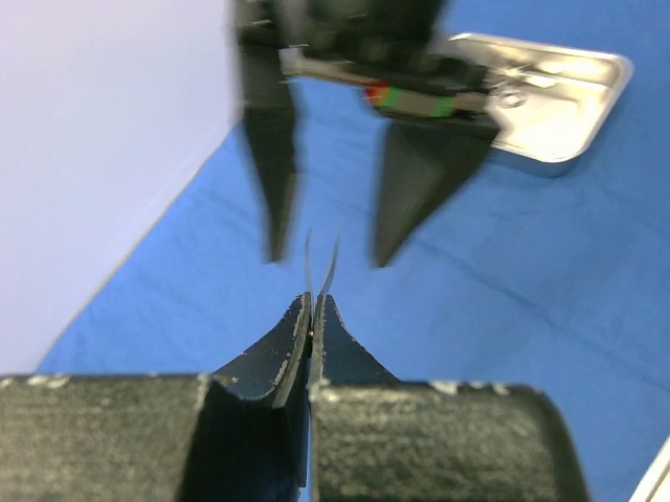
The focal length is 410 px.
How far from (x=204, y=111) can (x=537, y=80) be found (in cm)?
52.8

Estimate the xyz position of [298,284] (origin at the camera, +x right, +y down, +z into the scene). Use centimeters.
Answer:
(-4.6, 4.0, 55.9)

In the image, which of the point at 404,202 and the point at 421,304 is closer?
the point at 404,202

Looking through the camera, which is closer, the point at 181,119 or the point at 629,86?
the point at 629,86

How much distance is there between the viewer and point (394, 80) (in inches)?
5.52

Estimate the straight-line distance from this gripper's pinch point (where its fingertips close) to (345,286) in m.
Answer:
0.38

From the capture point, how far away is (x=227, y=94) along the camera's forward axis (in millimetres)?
734

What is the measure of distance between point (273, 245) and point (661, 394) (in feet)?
1.30

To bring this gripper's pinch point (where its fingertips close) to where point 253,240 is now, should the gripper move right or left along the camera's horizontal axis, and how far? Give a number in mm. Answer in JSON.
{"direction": "left", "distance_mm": 114}

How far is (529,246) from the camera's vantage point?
0.46 metres

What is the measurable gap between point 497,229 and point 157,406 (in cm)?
50.2

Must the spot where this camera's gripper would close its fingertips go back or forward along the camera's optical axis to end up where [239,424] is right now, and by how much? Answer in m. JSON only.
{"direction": "back", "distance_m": 0.105}

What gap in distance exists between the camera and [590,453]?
1.213 ft

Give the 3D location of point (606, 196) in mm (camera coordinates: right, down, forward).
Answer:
(305, -66, 453)

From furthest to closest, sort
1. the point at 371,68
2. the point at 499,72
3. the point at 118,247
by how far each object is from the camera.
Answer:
1. the point at 118,247
2. the point at 499,72
3. the point at 371,68

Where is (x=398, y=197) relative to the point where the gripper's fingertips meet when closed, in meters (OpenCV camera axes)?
(0.035, -0.044, 0.041)

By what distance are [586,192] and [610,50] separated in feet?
0.70

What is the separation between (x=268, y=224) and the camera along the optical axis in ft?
0.56

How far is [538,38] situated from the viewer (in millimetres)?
573

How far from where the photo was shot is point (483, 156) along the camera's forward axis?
0.17 metres

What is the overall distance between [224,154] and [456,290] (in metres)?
0.47

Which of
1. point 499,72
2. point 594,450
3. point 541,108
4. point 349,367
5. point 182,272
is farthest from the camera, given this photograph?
point 182,272

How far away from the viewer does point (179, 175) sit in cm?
74.1

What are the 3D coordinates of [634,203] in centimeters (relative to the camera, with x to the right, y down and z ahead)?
(32.6, -5.7, 43.9)

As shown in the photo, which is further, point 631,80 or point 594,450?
point 631,80

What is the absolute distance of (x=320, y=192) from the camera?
609 millimetres

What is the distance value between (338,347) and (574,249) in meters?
0.44
